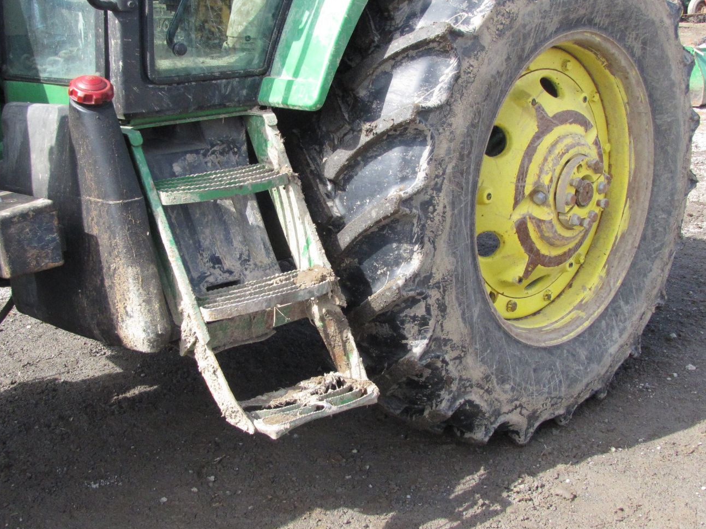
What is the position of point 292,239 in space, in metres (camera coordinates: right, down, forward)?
(-0.16, -0.07, 2.31)

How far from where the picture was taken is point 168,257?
2.05 metres

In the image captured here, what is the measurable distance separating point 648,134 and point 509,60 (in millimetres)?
909

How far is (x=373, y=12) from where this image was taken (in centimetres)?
244

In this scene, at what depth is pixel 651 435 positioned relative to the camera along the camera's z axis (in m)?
2.85

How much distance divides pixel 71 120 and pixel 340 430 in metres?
1.36

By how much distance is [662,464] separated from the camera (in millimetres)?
2678

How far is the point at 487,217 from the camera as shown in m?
2.74

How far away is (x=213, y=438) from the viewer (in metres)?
2.80

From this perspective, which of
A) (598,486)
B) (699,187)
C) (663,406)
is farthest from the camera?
(699,187)

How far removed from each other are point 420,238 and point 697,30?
16.1m

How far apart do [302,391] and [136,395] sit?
3.61 ft

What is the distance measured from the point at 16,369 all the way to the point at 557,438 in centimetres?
202

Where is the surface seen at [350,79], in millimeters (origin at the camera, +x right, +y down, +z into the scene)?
(-8, -502, 2367)

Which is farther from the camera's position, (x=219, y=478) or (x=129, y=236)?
(x=219, y=478)

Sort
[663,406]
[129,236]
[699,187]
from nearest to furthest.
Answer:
[129,236] < [663,406] < [699,187]

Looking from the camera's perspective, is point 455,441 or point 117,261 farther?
point 455,441

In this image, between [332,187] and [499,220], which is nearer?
[332,187]

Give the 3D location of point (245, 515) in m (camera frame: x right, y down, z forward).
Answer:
(-0.30, 0.69, 2.42)

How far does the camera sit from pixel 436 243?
2.32 metres

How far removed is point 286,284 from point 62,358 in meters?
1.61

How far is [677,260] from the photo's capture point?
4486 mm

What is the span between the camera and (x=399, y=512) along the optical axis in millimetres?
2438
